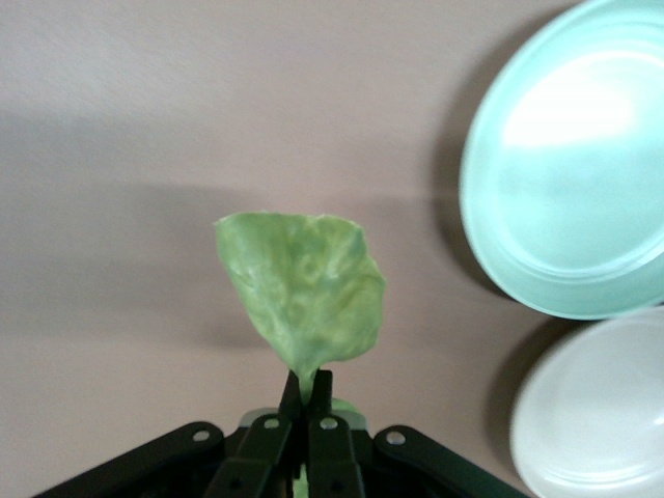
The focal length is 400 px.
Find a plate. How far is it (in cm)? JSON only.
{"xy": [563, 165], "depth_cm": 25.5}
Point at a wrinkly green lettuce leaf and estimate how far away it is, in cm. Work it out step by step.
Position in the image: (305, 277)
Opposite edges: (275, 213), (349, 358)
Size in the image = sqrt((349 - 275)^2 + (358 - 213)^2) = 163 px
True size: about 5.8 cm
Depth = focal length * true size / size in the image = 400 * 5.8 / 163 = 14.2 cm
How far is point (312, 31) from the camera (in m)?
0.232
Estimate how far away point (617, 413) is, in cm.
32.6
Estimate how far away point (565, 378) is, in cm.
30.8
